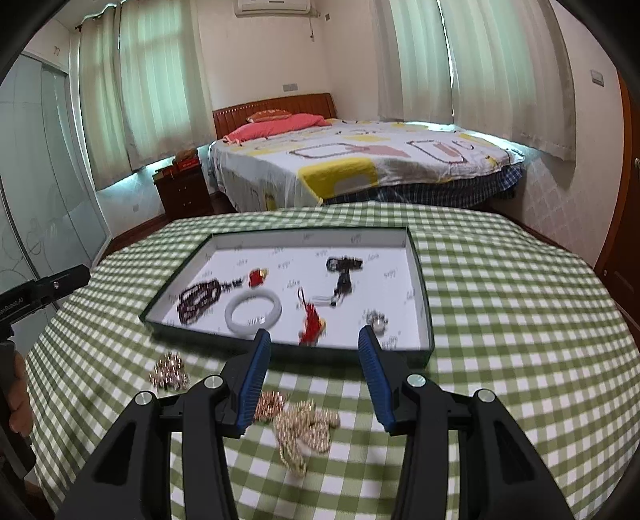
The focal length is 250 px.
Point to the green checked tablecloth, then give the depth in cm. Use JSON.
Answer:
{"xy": [519, 300], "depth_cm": 23.3}

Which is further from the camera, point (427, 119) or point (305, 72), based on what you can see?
point (305, 72)

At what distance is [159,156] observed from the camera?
1.82 metres

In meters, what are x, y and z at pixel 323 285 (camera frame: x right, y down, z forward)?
(0.013, 0.013, 0.311)

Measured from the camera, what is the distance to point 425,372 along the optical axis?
196 mm

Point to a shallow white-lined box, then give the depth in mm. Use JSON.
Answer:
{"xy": [417, 280], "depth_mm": 261}

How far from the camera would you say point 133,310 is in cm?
32.1

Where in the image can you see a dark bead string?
[198, 300]

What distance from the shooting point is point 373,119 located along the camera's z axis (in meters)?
2.01

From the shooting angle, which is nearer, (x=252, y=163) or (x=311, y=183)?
(x=311, y=183)

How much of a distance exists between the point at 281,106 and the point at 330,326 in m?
2.71

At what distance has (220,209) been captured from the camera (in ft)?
6.98

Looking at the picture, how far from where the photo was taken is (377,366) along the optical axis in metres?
0.09

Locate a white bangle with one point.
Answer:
[252,310]

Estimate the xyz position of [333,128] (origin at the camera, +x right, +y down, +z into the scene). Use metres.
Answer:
(0.151, -1.093, 1.597)

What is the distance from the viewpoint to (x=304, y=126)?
1.91m

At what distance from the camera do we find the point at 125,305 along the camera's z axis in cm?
33.4

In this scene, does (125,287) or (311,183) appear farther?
(311,183)

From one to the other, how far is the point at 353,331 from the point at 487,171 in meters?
1.10

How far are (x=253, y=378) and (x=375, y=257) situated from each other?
289 millimetres

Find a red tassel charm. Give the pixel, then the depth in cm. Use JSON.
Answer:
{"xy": [310, 322], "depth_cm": 24.8}

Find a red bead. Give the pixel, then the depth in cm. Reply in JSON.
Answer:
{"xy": [256, 277], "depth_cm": 32.5}

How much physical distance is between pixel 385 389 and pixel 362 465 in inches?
4.86
